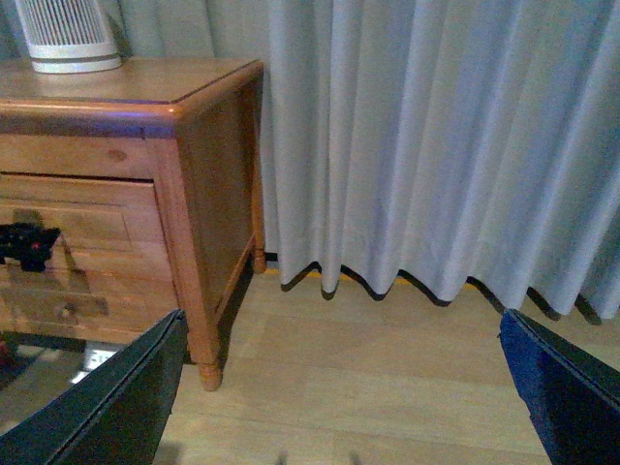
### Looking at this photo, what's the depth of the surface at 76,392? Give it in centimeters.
It's roughly 7.0 cm from the lens.

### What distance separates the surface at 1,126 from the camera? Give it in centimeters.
44.0 cm, roughly.

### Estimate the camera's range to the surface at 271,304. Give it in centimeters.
It's about 91.7 cm away.

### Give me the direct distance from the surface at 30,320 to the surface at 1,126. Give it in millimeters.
It comes to 331 mm.

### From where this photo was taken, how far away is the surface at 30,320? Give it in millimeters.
Depth: 617 mm.

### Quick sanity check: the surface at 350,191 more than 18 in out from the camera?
yes

